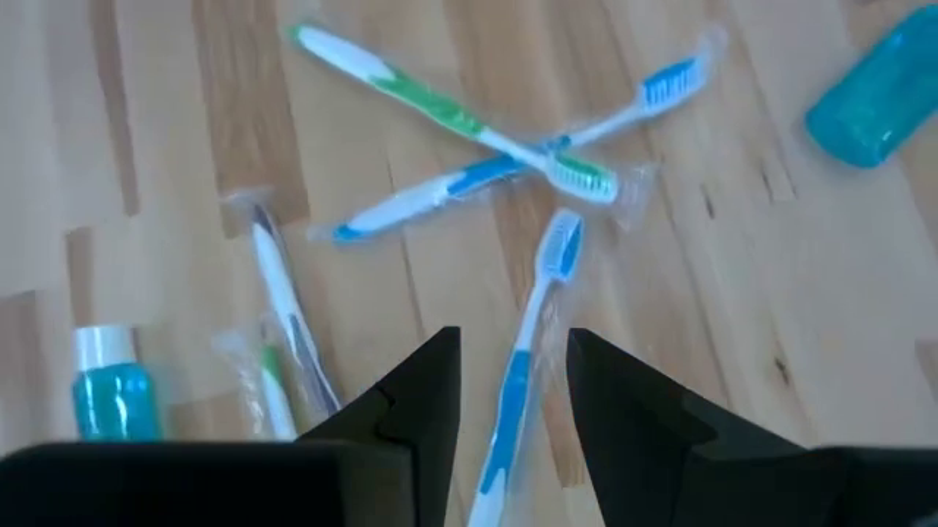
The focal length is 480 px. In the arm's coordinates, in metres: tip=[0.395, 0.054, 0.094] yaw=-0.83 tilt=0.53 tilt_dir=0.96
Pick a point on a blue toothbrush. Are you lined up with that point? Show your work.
Blue toothbrush: at (516, 365)
Where the gripper would land: (522, 344)
Gap right in the image: about -0.004 m
Gap up in the image: about -0.009 m
Image right, in the arm's axes = (cos(yaw), sin(yaw)) = (cos(-0.83), sin(-0.83)) = (0.675, -0.738)
Image up, in the arm's axes = (-sin(yaw), cos(yaw)) = (0.738, 0.675)
Move = gap right * image right + gap up * image up = -0.004 * (0.675, -0.738) + (-0.009) * (0.738, 0.675) = (-0.009, -0.003) m
New position = tip + move = (0.395, 0.054) + (-0.009, -0.003) = (0.386, 0.051) m
Length of the move = sqrt((-0.009)^2 + (-0.003)^2) = 0.009 m
Lined up (within 0.02 m)? 0.009 < 0.02, so yes
